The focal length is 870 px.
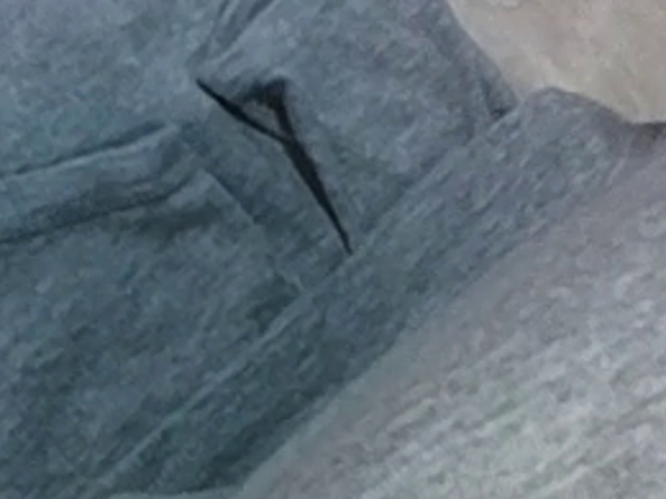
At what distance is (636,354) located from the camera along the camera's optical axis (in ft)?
0.315

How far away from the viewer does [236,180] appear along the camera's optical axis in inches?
9.48

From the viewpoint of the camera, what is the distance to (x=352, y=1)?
0.903 feet

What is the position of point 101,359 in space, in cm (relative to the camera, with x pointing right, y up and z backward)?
(-5.9, -2.8, -21.5)

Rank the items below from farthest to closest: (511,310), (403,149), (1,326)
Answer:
(403,149)
(1,326)
(511,310)

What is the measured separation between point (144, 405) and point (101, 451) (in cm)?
1.7

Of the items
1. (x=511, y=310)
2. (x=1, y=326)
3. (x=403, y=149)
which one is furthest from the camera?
(x=403, y=149)

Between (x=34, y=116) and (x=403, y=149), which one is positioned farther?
(x=403, y=149)

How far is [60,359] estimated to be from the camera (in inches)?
8.28

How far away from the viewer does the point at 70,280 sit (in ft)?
0.712

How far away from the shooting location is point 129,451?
20.8 centimetres

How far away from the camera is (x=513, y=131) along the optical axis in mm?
278

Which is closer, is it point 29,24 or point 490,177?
point 29,24

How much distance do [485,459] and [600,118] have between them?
22.3cm

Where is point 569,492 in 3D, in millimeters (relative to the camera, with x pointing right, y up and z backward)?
(26, -26, -91)

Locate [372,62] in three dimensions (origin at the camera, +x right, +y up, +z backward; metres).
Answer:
(0.013, 0.059, -0.274)

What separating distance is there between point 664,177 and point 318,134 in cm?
15.4

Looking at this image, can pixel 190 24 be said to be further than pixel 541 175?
No

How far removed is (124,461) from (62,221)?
64 mm

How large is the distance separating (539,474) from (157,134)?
167 millimetres

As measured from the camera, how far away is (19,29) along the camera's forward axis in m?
0.220

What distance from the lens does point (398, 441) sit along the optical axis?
88mm
